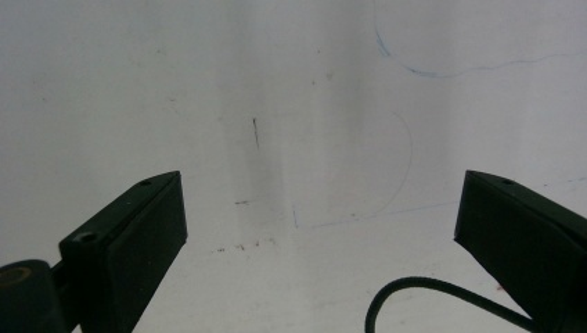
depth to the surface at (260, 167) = 15.7 centimeters
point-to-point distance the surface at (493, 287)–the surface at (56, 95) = 27.0 centimeters
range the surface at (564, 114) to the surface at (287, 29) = 15.5 centimeters
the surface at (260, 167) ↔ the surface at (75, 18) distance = 10.6 centimeters
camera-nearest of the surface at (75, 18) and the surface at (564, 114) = the surface at (75, 18)
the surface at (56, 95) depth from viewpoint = 14.0 centimeters
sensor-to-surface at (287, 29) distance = 13.9 centimeters
